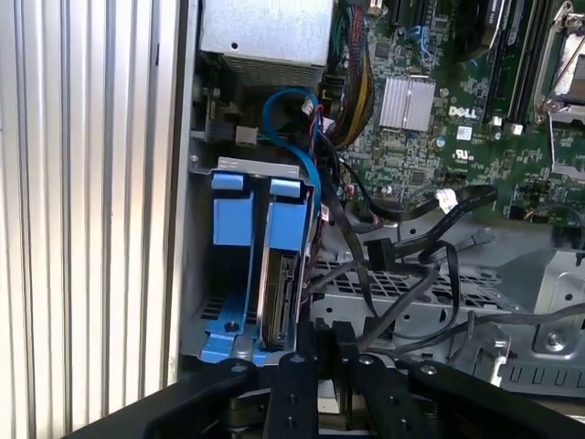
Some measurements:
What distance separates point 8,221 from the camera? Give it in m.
The camera is 0.354 meters from point 8,221.
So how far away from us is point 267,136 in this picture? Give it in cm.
I'd say 25.5 centimeters.
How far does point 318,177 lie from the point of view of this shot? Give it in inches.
Around 9.6 inches.
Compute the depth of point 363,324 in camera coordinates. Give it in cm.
27.8 centimeters from the camera.
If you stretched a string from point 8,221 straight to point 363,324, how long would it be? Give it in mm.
Roughly 354 millimeters.
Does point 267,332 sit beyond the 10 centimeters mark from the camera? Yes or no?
yes
